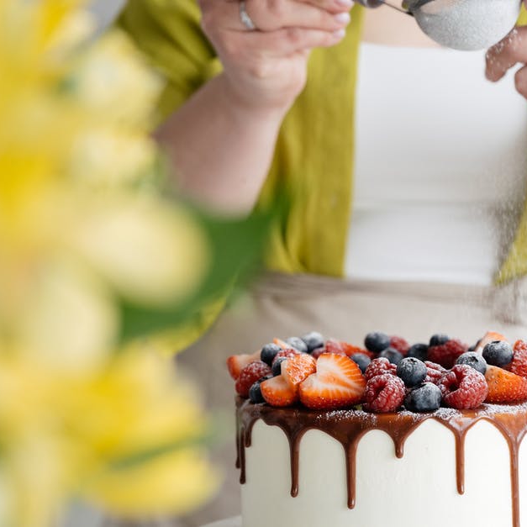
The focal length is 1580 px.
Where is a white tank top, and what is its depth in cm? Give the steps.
Location: (434, 166)
Endpoints: (432, 281), (438, 49)
Apparent size = √((438 - 432)² + (281 - 49)²) = 232 px
Real size ≈ 17.0 cm
Distance = focal length × real size / apparent size = 1580 × 17.0 / 232 = 115.8 cm
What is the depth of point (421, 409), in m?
0.855
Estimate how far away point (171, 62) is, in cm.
123.8
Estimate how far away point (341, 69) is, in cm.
117.8
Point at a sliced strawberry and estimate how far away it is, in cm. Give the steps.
Location: (333, 384)
Endpoints: (301, 399), (359, 371)
Apparent size = √((359 - 301)² + (399 - 371)²) = 64 px
Real size ≈ 3.6 cm
Distance = focal length × real size / apparent size = 1580 × 3.6 / 64 = 88.9 cm
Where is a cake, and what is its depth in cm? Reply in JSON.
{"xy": [397, 435], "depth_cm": 85.1}
